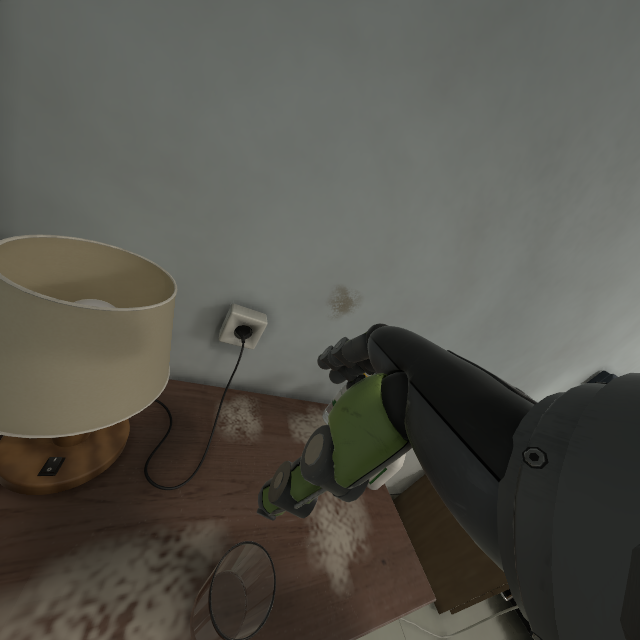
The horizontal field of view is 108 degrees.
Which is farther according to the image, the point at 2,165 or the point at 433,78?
the point at 433,78

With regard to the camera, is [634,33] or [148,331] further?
[634,33]

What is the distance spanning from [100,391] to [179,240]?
271mm

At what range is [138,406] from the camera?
289mm

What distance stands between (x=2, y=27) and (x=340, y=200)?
439 mm

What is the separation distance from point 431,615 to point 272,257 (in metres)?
1.86

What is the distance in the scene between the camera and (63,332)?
20.1 cm

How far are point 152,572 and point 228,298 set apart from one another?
0.42m

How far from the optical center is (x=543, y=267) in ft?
2.30

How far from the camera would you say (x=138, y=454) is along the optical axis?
0.40 m

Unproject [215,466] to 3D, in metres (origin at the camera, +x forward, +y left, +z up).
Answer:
(0.441, 0.201, -0.282)

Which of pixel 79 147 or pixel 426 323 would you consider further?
pixel 426 323

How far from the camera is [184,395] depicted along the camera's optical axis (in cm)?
52.6

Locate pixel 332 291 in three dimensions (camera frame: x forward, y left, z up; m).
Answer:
(0.545, -0.030, 0.068)

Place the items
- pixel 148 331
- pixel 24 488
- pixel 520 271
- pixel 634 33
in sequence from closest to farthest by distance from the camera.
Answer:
1. pixel 148 331
2. pixel 24 488
3. pixel 634 33
4. pixel 520 271

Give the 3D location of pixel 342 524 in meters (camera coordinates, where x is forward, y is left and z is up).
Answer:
(0.474, -0.046, -0.422)

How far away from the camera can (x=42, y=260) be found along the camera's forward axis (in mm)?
261

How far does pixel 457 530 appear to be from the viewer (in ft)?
3.97

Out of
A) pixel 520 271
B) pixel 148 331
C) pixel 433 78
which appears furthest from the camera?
pixel 520 271

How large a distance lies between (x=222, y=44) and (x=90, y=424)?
0.49m

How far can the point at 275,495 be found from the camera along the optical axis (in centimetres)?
10.6

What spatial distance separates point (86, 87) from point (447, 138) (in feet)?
1.81

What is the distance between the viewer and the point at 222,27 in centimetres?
29.1
